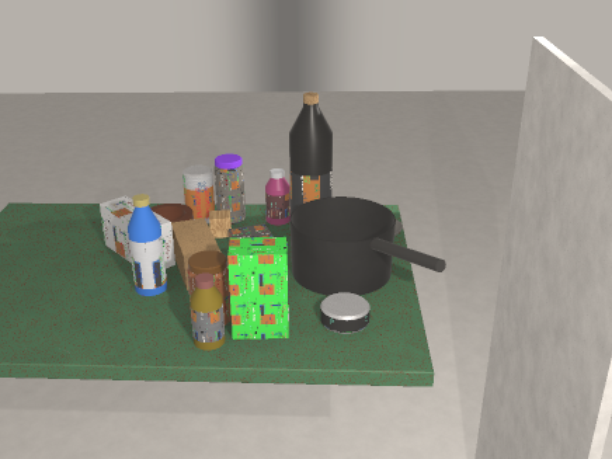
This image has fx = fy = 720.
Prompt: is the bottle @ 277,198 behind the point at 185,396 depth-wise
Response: no

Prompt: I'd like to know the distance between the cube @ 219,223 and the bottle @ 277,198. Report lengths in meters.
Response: 0.14

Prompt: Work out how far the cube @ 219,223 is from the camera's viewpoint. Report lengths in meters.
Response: 1.53

